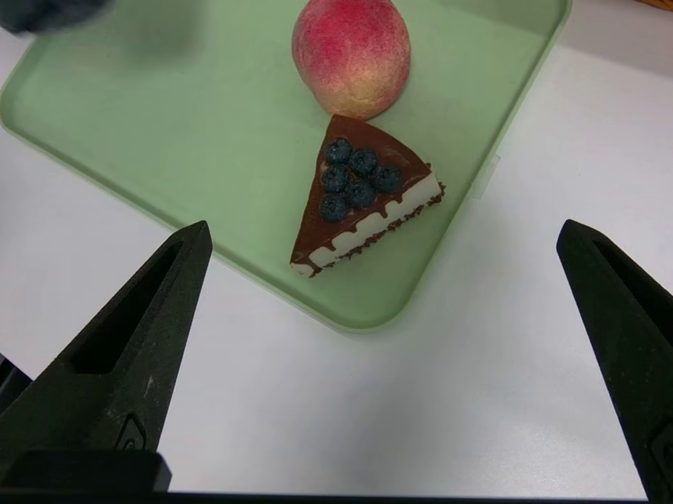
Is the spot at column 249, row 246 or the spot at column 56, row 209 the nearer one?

The spot at column 249, row 246.

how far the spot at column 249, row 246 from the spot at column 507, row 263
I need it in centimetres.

16.3 centimeters.

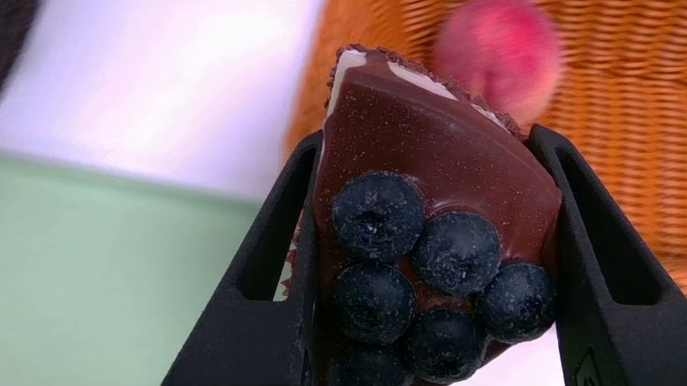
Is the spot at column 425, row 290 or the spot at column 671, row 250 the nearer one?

The spot at column 425, row 290.

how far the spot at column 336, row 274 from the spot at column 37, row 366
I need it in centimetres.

27.2 centimeters.

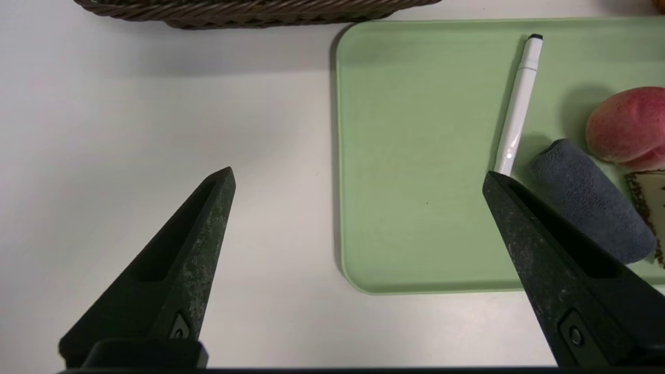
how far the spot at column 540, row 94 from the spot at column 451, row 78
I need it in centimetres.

9.3 centimeters.

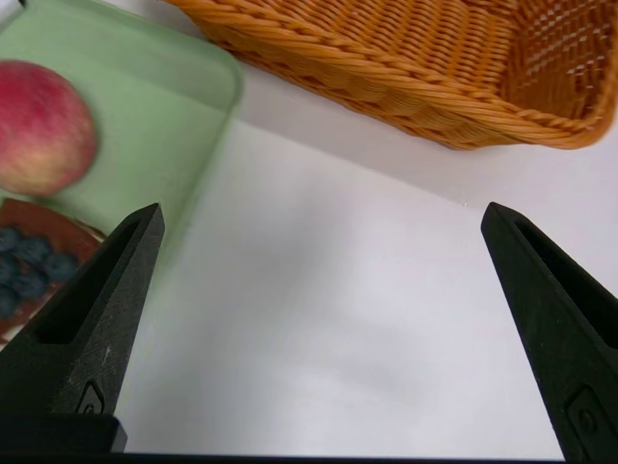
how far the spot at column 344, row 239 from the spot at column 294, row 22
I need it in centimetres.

13.7 centimeters.

